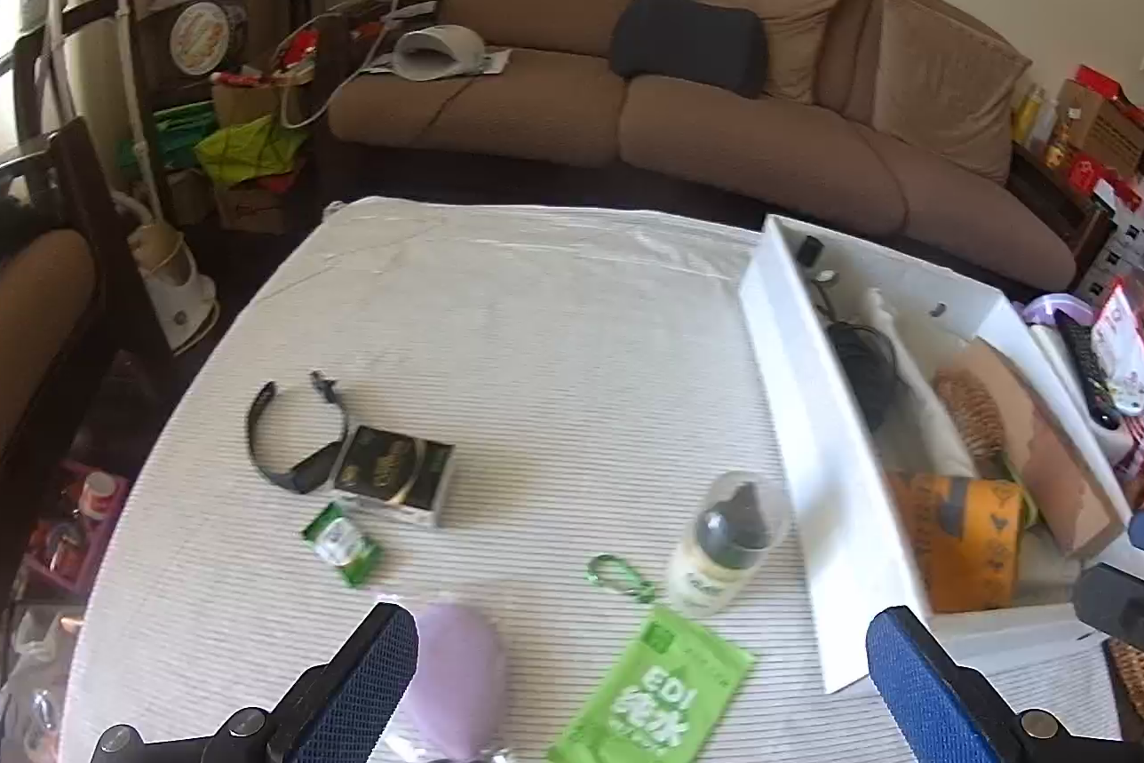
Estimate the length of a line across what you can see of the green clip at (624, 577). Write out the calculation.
Real size ≈ 4.8 cm
Opposite edges: (587, 563), (658, 591)
Size in pixels = √((658 - 587)² + (591 - 563)²) = 76 px
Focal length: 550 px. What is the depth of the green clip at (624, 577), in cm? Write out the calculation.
Depth = focal length × real size / size in pixels = 550 × 4.8 / 76 = 34.7 cm
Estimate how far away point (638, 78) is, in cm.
108.4
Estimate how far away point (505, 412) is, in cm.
40.2
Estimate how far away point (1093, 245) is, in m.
1.083
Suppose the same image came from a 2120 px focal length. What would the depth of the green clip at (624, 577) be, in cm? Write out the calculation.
Depth = focal length × real size / size in pixels = 2120 × 4.8 / 76 = 133.9 cm
